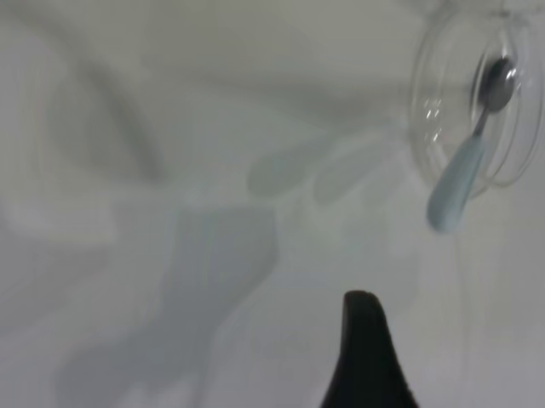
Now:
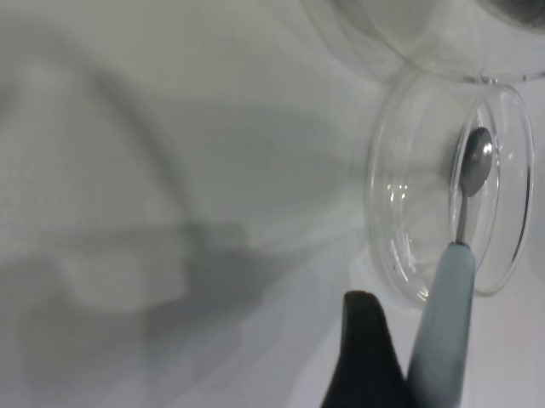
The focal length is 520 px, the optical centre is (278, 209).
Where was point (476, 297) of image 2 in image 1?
[497, 197]
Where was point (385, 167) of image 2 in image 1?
[425, 85]
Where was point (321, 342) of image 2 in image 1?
[373, 213]
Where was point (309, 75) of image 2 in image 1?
[370, 13]
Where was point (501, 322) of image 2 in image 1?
[520, 222]
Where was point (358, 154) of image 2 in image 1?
[404, 74]
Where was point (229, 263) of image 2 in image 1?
[314, 148]
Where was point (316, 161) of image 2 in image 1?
[373, 79]
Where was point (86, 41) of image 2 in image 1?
out of view
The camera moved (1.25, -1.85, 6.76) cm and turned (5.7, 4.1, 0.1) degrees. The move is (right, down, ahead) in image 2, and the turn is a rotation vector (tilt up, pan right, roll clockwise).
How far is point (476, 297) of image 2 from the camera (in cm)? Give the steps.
Same point in image 1: (497, 197)
Lens distortion: small
Corrected for the turn = (497, 197) rotated by (-5.7, -4.1, -0.1) degrees = (455, 248)
Parallax in y = 248 - 297 = -49 px
Pixels from centre = 248 - 209 = 39 px
Depth = (focal length · move down - pixels from centre · move ahead) / parallax = (520 · (-1.85) - 39 · 6.76) / (-49) = (-962 - 263.64) / (-49) = -1225.64 / (-49) = 25.0 cm
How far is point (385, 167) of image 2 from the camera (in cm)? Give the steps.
Same point in image 1: (425, 85)
Lens distortion: small
Corrected for the turn = (425, 85) rotated by (-5.7, -4.1, -0.1) degrees = (383, 140)
Parallax in y = 140 - 167 = -27 px
Pixels from centre = 140 - 209 = -69 px
Depth = (focal length · move down - pixels from centre · move ahead) / parallax = (520 · (-1.85) - (-69) · 6.76) / (-27) = (-962 - (-466.44)) / (-27) = -495.56 / (-27) = 18.4 cm
